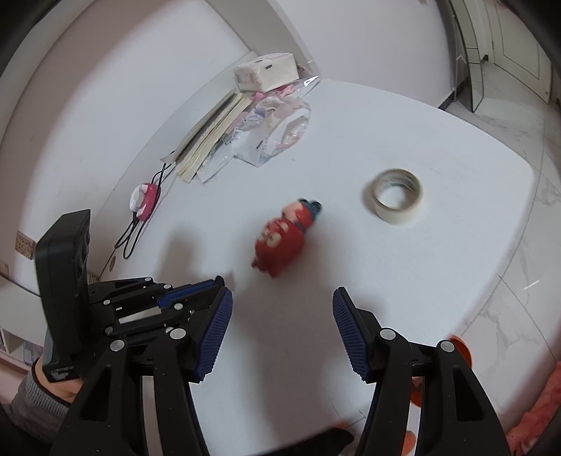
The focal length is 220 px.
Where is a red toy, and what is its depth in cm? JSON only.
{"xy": [279, 242], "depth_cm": 18.3}
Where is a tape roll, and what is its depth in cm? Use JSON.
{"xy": [392, 178], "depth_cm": 16.9}
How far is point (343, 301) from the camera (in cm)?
10.3
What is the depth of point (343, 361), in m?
0.144
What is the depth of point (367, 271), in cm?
16.5
